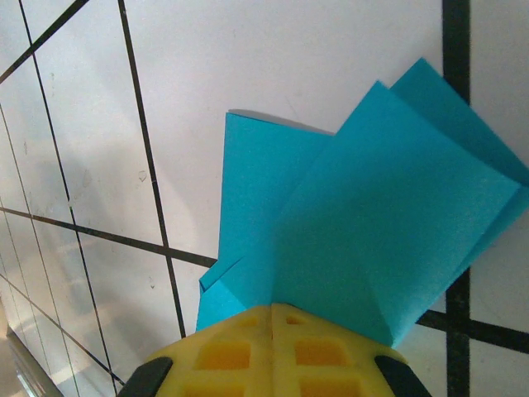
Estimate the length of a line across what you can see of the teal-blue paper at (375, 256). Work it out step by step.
True size ≈ 3.5 cm
Edges: (300, 184), (427, 306)
Apparent size = √((427 - 300)² + (306 - 184)²) = 176 px
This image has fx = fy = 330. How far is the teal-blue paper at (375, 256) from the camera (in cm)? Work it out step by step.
Distance from the camera = focal length × true size / apparent size = 330 × 3.5 / 176 = 6.6 cm
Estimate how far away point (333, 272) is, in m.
0.072
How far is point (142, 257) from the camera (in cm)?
14.3
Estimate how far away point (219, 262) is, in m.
0.104
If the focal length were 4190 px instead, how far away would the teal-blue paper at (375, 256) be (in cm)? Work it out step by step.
Distance from the camera = focal length × true size / apparent size = 4190 × 3.5 / 176 = 83.3 cm
